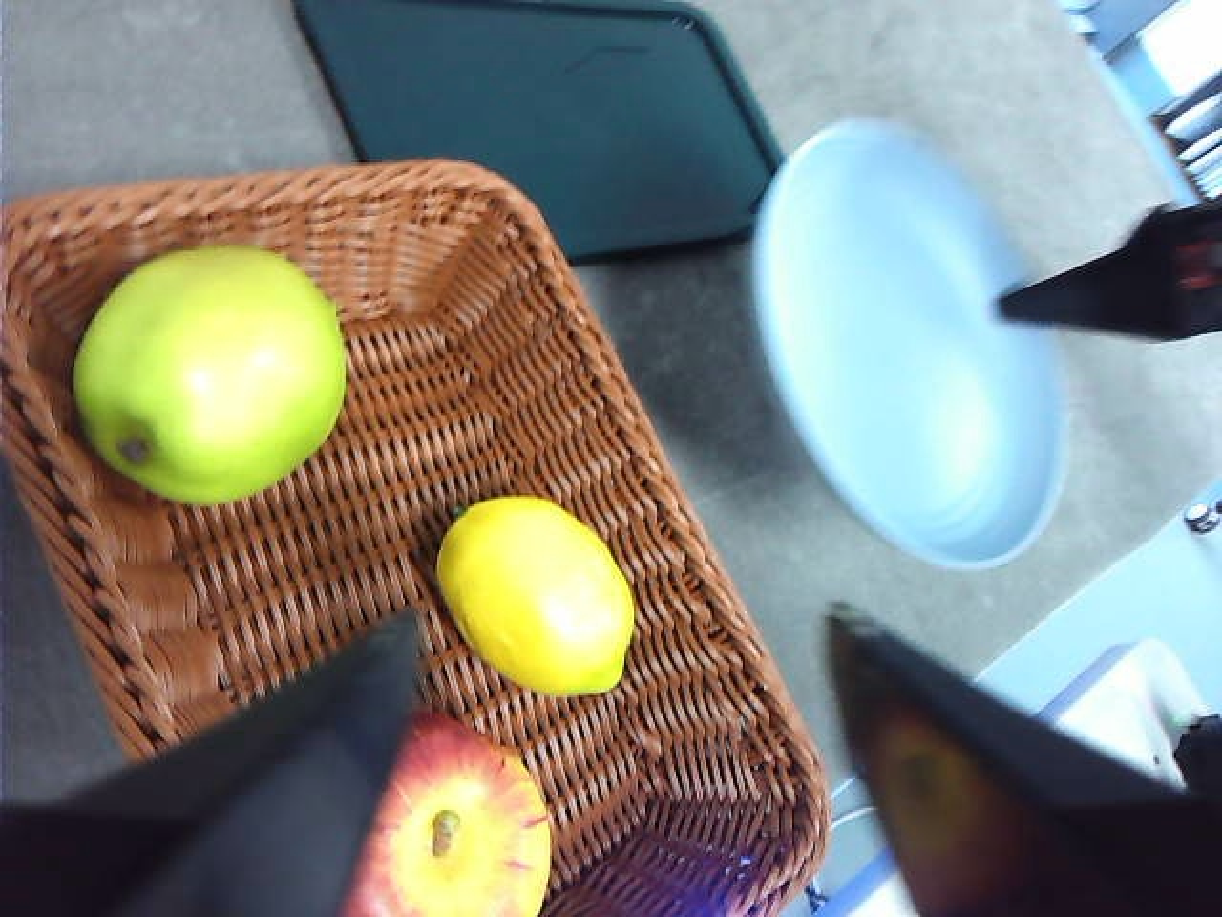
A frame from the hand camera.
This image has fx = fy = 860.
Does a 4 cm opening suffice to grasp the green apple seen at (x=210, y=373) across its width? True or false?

false

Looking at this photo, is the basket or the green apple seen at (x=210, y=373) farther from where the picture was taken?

the basket

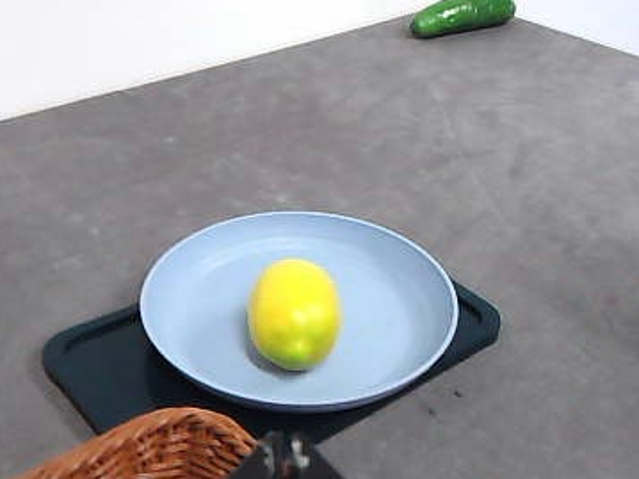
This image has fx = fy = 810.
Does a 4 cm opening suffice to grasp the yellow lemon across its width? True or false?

false

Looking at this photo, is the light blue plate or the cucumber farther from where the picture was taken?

the cucumber

